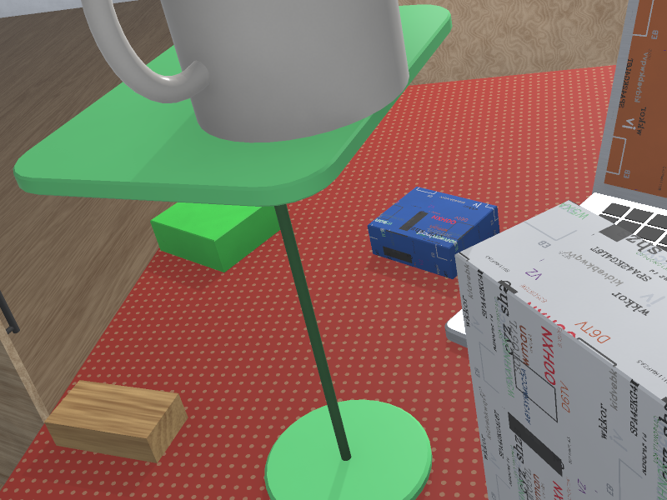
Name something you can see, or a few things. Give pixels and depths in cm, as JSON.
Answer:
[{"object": "block", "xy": [117, 420], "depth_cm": 56.0}, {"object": "box", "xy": [213, 232], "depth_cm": 72.4}]

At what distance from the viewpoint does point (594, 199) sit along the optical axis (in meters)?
0.692

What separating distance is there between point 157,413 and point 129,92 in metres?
0.242

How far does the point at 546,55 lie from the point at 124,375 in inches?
26.15

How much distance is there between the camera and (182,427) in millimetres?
576

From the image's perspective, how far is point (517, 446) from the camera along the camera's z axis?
1.147 feet

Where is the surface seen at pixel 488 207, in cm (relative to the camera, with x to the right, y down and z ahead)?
(12.6, -3.5, 68.0)

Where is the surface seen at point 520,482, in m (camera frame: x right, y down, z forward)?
(0.080, 0.100, 0.362)

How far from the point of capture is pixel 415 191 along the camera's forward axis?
2.375ft

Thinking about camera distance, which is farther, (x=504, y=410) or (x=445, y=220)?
(x=445, y=220)

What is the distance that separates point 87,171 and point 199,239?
394 mm

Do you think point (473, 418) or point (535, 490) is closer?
point (535, 490)

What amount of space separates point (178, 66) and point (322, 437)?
248mm

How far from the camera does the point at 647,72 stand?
65.6 cm

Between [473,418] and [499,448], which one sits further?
[473,418]

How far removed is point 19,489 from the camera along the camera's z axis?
0.556 metres

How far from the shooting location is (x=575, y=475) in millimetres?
313

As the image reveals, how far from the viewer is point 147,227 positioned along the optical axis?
89.88 inches
